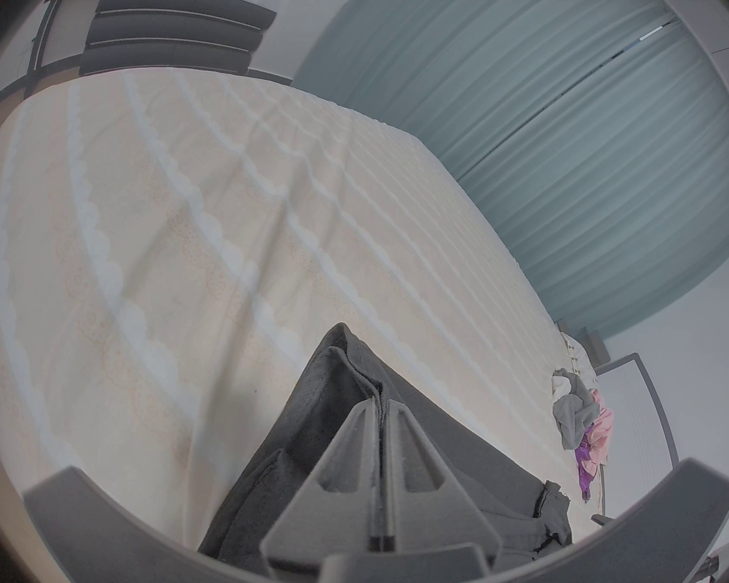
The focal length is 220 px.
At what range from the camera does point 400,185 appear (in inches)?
17.39

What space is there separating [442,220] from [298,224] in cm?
39.9

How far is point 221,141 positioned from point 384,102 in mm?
1673

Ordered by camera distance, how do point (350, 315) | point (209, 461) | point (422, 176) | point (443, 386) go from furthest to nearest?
point (422, 176) → point (443, 386) → point (350, 315) → point (209, 461)

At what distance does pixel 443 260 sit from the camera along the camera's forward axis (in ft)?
1.241

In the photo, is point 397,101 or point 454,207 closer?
point 454,207

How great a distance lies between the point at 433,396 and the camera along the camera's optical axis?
0.664ft

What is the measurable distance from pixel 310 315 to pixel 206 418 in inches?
3.88

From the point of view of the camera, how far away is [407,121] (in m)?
1.304

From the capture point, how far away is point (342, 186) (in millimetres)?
291

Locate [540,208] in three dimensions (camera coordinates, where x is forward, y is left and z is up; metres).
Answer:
(1.126, -1.117, 0.542)

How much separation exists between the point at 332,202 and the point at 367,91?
1765mm

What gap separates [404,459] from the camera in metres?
0.057

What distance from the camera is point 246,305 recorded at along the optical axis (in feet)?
0.450

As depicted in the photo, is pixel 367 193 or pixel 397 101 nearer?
pixel 367 193

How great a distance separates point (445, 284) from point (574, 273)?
5.140 feet

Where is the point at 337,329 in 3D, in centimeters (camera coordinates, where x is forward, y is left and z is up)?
(16.6, 2.1, -2.8)

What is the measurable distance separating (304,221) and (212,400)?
16.8cm

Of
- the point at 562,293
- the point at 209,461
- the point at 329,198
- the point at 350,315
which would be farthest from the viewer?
the point at 562,293

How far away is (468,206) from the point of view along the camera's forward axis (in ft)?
2.980

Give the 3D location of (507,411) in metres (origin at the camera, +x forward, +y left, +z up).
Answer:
(0.272, -0.214, -0.183)

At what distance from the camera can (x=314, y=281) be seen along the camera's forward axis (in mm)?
187

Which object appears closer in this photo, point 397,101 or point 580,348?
point 580,348
